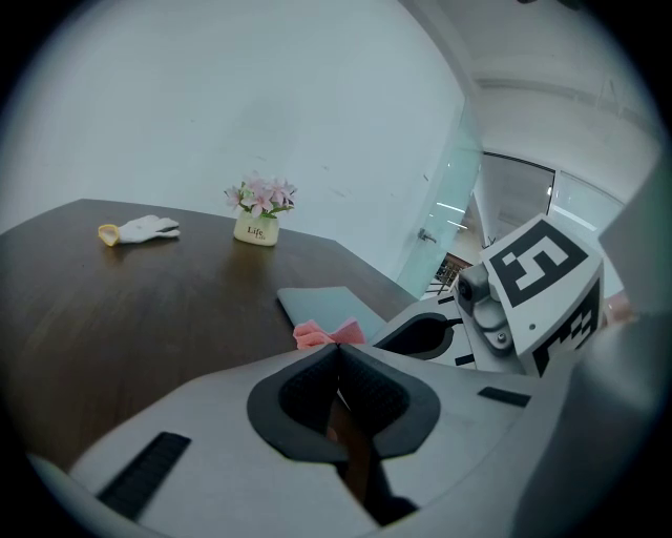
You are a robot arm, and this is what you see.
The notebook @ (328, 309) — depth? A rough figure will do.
Around 10 in.
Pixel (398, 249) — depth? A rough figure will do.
Around 50 in.
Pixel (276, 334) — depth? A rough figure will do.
Around 7 in.
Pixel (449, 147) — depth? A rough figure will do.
Around 43 in.
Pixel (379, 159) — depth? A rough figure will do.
Around 32 in.
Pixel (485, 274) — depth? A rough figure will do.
Around 4 in.
